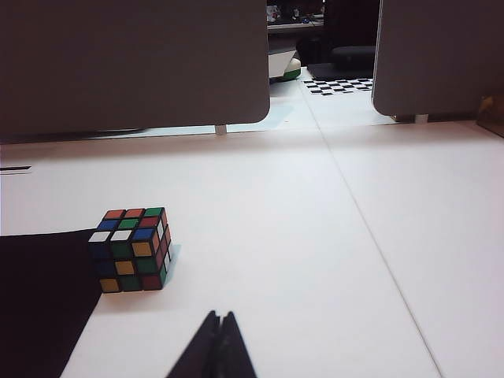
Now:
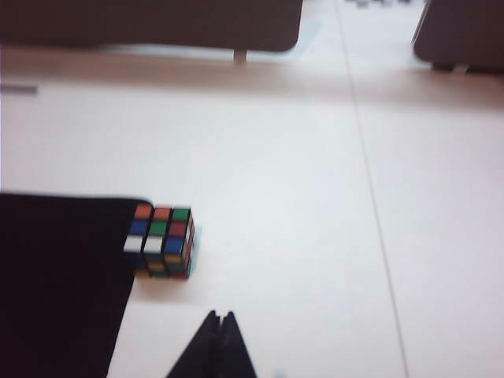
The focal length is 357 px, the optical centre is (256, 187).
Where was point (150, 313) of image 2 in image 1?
[117, 322]
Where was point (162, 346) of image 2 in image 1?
[127, 352]
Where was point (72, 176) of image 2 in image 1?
[51, 220]
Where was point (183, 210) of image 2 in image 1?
[156, 209]
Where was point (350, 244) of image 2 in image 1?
[340, 243]
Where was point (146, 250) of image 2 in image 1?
[113, 238]
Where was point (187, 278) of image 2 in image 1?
[161, 287]
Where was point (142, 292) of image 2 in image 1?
[110, 304]
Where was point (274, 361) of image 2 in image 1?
[263, 354]
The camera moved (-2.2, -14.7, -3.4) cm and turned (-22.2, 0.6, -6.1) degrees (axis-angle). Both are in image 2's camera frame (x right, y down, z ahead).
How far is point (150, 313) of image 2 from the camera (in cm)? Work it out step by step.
Same point in image 1: (117, 322)
Lens distortion: small
Without the rotation = (117, 322) rotated by (22.2, -0.6, 6.1) degrees = (115, 164)
Parallax in y = 164 - 313 = -149 px
Pixels from centre = 164 - 187 = -23 px
Depth = (focal length · move down - pixels from centre · move ahead) / parallax = (357 · (-14.7) - (-23) · (-3.4)) / (-149) = (-5247.9 - 78.2) / (-149) = -5326.1 / (-149) = 35.7 cm
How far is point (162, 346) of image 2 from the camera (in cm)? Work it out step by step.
Same point in image 1: (127, 352)
Lens distortion: small
Without the rotation = (127, 352) rotated by (22.2, -0.6, 6.1) degrees = (126, 191)
Parallax in y = 191 - 346 = -155 px
Pixels from centre = 191 - 187 = 4 px
Depth = (focal length · move down - pixels from centre · move ahead) / parallax = (357 · (-14.7) - 4 · (-3.4)) / (-155) = (-5247.9 - (-13.6)) / (-155) = -5234.3 / (-155) = 33.8 cm
